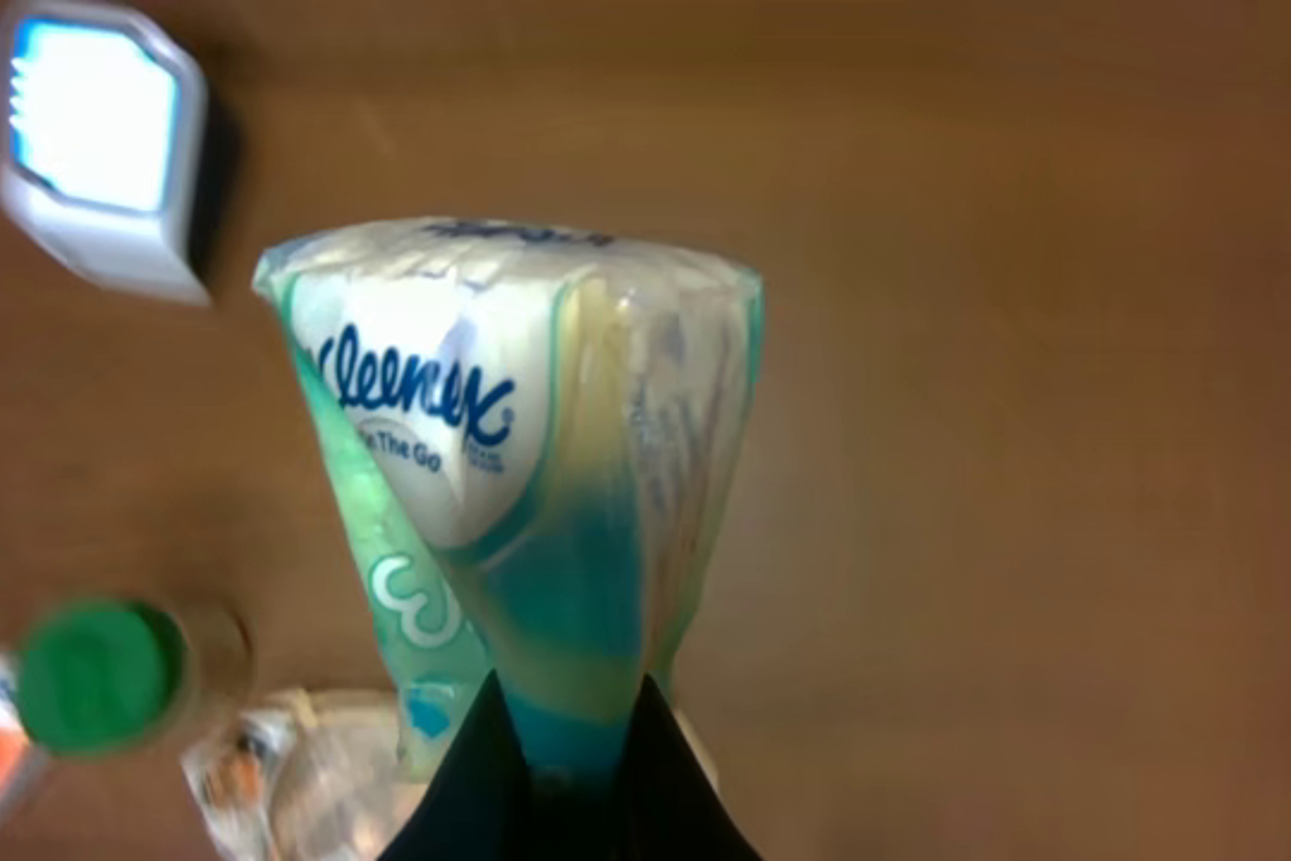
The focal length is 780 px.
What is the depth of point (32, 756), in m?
0.382
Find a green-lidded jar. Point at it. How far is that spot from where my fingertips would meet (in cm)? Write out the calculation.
Where the fingertips would meet: pixel (594, 712), depth ≈ 9.5 cm
Green-lidded jar: pixel (132, 668), depth ≈ 33.1 cm
Ahead = object depth − fingertip depth = 33.1 − 9.5 = 23.6 cm
Right of the fingertips ≈ -19.9 cm
Down from the fingertips ≈ 6.9 cm
Distance = √(ahead² + right² + down²) = √(23.6² + (-19.9)² + 6.9²) = 31.6 cm
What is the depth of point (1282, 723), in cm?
39.1
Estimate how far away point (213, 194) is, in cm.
47.2
